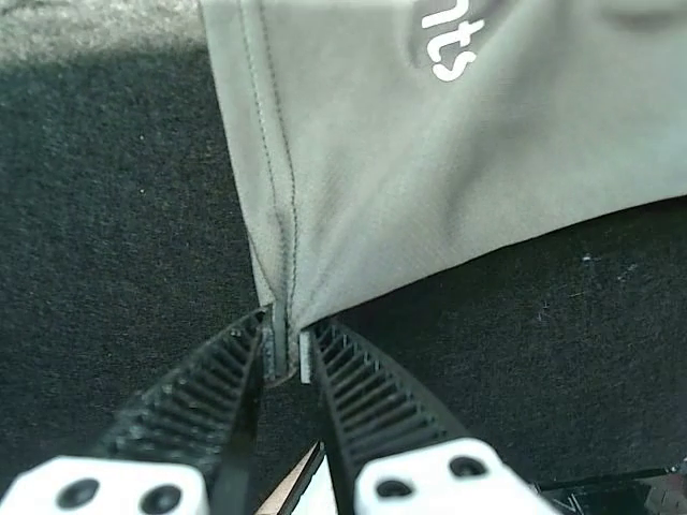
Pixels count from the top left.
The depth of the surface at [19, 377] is 21.5 centimetres.
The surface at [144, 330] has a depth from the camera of 20.8 centimetres.
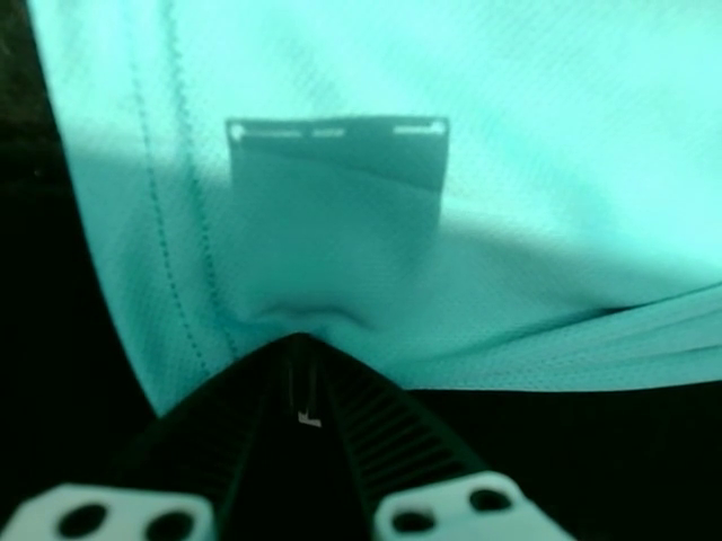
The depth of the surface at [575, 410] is 13.9 centimetres.
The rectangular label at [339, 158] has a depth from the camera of 10.8 centimetres.
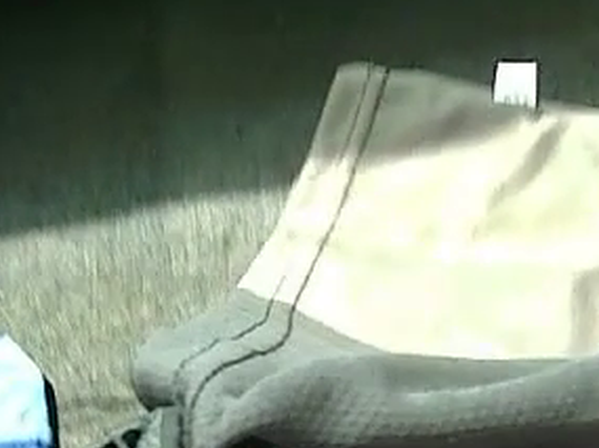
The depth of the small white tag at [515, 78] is 37.4 centimetres.
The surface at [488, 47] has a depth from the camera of 38.6 centimetres.
